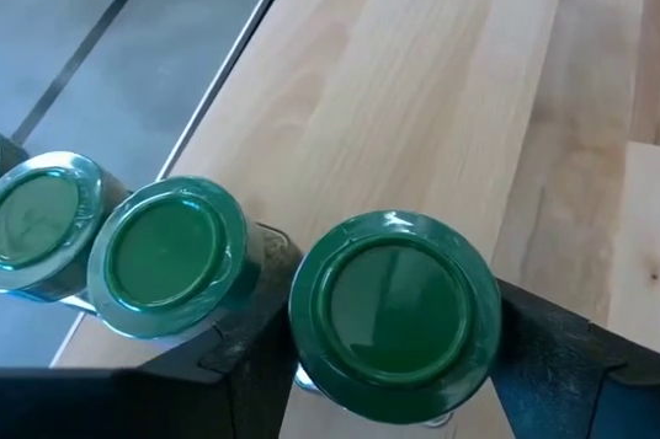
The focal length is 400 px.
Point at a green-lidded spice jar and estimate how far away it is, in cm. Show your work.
Pixel: (397, 320)
Opposite edges: (289, 317), (500, 317)
Size in pixels = 500 - 289 = 211 px
Actual size ≈ 4.4 cm
Depth = focal length * actual size / size in pixels = 400 * 4.4 / 211 = 8.3 cm
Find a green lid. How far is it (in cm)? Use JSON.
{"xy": [27, 225], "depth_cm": 11.3}
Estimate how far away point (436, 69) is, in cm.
24.9
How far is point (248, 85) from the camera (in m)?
0.269
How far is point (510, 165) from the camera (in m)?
0.215
